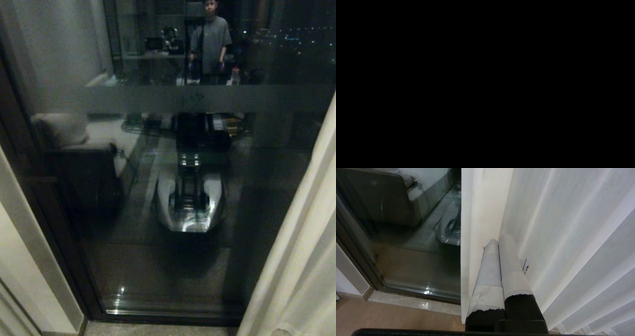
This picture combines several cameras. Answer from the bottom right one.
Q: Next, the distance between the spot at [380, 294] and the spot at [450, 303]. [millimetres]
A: approx. 591 mm
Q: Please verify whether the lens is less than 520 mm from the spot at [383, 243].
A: no
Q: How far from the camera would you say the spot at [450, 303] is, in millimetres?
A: approx. 1241 mm
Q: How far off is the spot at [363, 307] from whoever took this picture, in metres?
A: approx. 1.174 m
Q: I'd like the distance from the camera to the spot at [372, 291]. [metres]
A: approx. 1.249 m
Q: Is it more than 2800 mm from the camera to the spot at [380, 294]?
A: no
